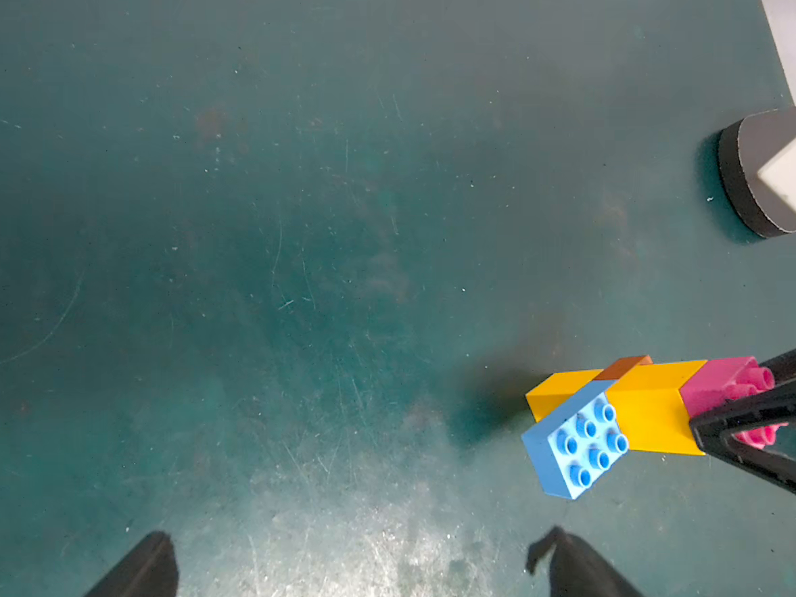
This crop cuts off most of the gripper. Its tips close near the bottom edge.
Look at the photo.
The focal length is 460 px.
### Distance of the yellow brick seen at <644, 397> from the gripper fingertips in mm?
184

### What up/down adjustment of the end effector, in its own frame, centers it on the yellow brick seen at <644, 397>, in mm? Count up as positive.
-47

